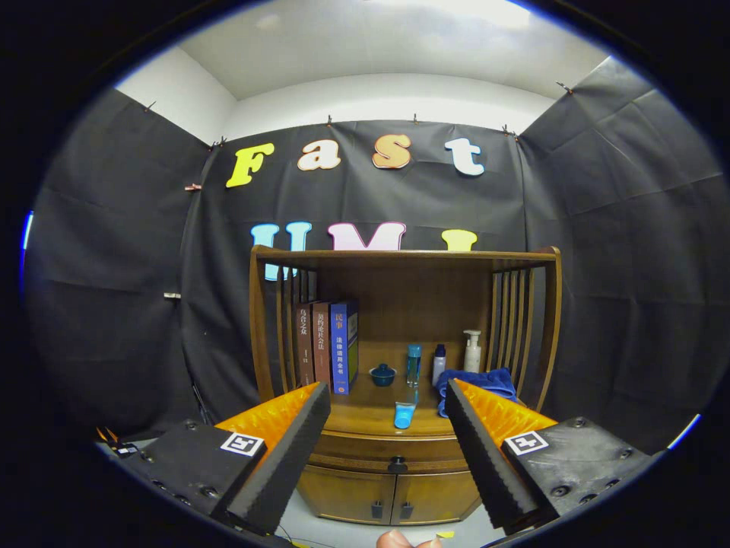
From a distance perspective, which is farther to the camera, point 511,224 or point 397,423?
point 511,224

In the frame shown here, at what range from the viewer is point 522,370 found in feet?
1.370

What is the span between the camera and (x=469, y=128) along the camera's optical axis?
4.112ft

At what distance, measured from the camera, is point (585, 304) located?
67.2 cm

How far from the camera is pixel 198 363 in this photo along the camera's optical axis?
1.089 meters

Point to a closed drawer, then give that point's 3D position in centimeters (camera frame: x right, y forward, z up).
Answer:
[360, 460], at (-2.1, 35.6, -41.9)

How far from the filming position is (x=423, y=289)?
721mm

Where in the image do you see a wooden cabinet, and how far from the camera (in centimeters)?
(397,464), 33.3 centimeters

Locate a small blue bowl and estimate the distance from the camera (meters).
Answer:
(382, 374), 0.610 meters

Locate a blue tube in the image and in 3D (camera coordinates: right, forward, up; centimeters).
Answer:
(405, 412), at (7.7, 43.1, -32.3)

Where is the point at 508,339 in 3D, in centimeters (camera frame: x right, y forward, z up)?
(36.2, 53.7, -19.1)

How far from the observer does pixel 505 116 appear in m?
1.284

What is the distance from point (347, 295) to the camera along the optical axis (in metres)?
0.756

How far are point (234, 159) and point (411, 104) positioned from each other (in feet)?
4.261

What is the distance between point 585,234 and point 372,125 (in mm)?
1381

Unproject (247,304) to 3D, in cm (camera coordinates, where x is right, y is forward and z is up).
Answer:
(-58.8, 113.6, -16.8)

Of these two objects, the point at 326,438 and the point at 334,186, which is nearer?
the point at 326,438

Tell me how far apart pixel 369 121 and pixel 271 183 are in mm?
781

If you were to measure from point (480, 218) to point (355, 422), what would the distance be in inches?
43.51

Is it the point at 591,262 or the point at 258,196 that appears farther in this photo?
the point at 258,196

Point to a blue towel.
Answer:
(477, 382)

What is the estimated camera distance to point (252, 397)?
1.112m

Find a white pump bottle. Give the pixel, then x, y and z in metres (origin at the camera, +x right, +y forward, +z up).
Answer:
(472, 351), at (0.283, 0.588, -0.235)
